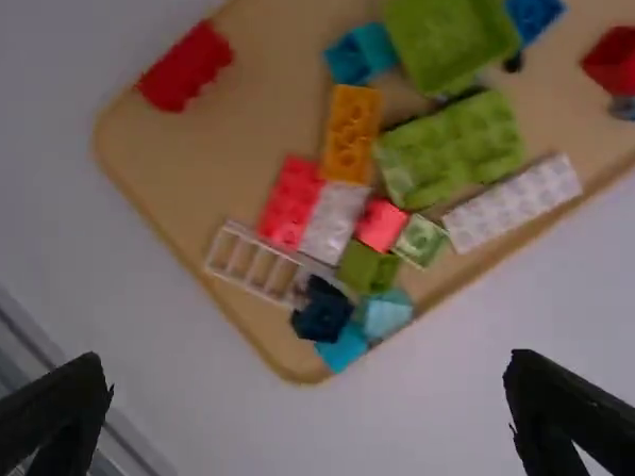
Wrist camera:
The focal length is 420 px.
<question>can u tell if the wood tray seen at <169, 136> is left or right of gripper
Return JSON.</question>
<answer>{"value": "left"}</answer>
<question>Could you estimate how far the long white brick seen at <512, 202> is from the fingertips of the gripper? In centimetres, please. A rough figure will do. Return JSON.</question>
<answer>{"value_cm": 26}</answer>
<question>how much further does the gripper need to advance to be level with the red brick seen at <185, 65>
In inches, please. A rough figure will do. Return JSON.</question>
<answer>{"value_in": 9}</answer>
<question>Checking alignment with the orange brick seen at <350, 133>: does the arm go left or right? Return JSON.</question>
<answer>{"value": "right"}</answer>
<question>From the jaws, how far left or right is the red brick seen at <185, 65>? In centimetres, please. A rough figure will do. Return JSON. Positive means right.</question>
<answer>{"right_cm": -8}</answer>
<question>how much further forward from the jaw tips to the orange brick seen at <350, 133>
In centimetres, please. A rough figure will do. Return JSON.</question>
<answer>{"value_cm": 21}</answer>
